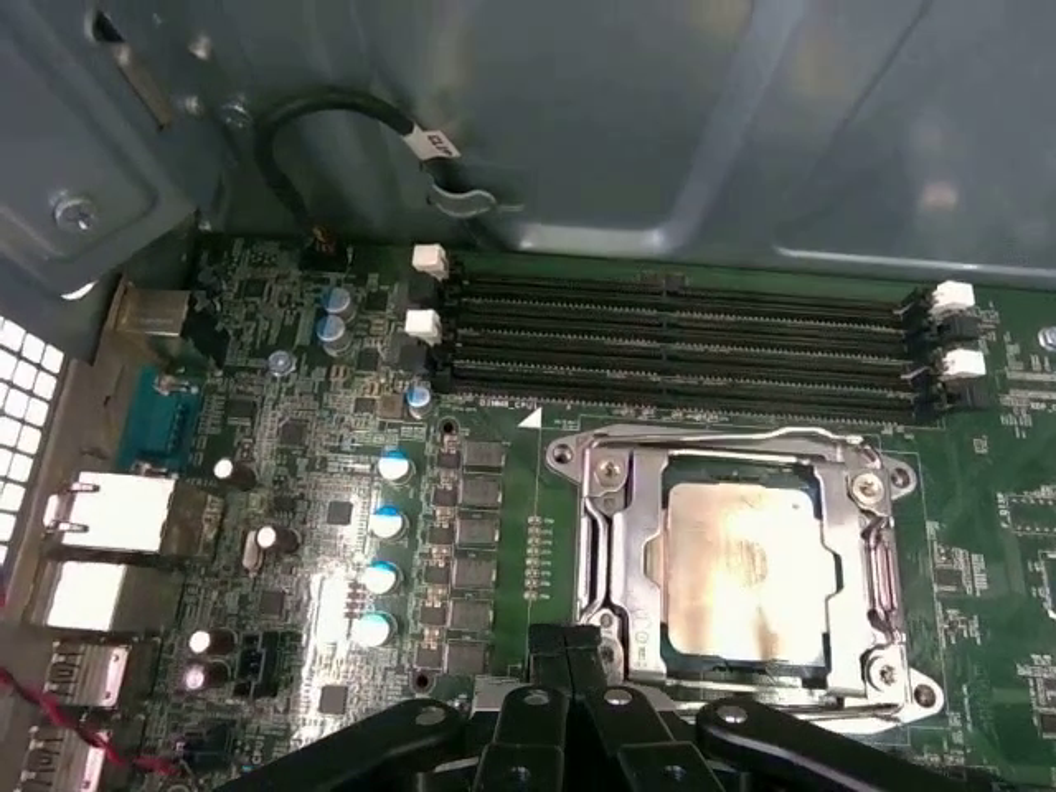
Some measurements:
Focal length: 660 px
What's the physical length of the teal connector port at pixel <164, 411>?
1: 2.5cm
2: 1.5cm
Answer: 1
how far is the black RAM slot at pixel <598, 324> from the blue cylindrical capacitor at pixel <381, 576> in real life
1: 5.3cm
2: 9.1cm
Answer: 2
